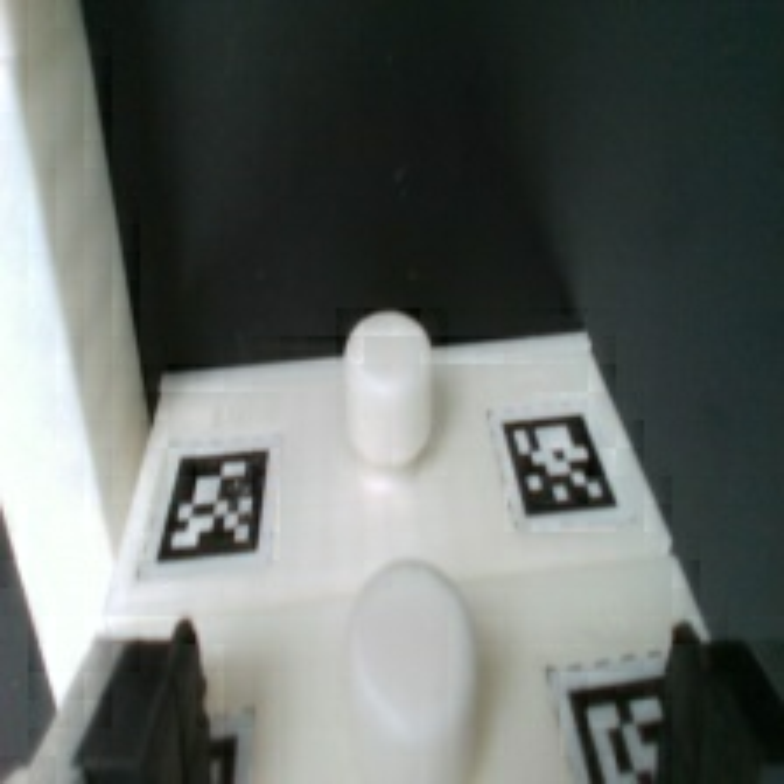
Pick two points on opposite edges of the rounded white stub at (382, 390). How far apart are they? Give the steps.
Real size ≈ 1.7 cm
Opposite edges: (348, 390), (428, 390)
Size in pixels = 428 - 348 = 80 px
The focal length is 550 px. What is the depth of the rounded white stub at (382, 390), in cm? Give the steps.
Distance from the camera = focal length × real size / size in pixels = 550 × 1.7 / 80 = 11.7 cm
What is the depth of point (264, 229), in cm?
13.2
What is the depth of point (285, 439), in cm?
12.9
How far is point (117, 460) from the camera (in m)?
0.127
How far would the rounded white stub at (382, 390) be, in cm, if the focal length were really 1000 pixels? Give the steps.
Distance from the camera = focal length × real size / size in pixels = 1000 × 1.7 / 80 = 21.2 cm
